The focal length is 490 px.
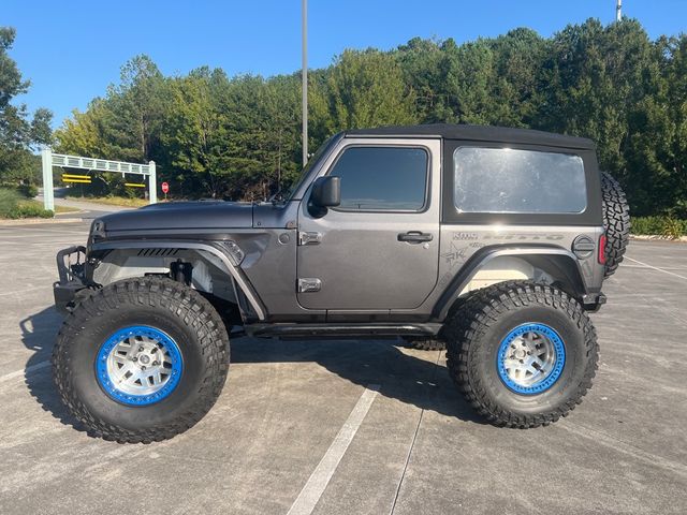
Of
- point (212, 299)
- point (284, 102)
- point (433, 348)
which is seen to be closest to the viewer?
point (212, 299)

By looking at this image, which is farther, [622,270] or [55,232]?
[55,232]

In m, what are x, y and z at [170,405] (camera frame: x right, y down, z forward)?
(-1.16, 0.99, 3.28)

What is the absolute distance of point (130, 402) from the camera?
3318mm

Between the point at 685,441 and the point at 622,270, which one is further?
the point at 622,270

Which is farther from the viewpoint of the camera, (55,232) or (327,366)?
(55,232)

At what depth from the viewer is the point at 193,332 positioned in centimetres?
329

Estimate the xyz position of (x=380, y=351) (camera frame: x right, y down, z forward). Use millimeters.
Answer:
(401, 1018, 5301)

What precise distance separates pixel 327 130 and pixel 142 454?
30623 mm

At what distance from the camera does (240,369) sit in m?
4.66

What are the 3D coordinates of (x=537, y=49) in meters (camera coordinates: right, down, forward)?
(20.37, -21.84, 51.41)

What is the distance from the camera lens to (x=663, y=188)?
960 inches

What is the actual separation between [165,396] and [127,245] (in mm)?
1106

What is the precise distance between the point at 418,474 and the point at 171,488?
141 centimetres

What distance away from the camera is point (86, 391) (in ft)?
10.7

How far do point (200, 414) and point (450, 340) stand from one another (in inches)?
72.5

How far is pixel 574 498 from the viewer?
2705 millimetres

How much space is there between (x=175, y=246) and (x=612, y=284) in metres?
8.97

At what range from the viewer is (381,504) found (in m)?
2.61

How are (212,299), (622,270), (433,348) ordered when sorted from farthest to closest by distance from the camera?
1. (622,270)
2. (433,348)
3. (212,299)

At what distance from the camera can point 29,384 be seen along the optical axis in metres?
4.16

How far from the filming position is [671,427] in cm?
358

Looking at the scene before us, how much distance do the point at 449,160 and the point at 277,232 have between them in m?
1.38
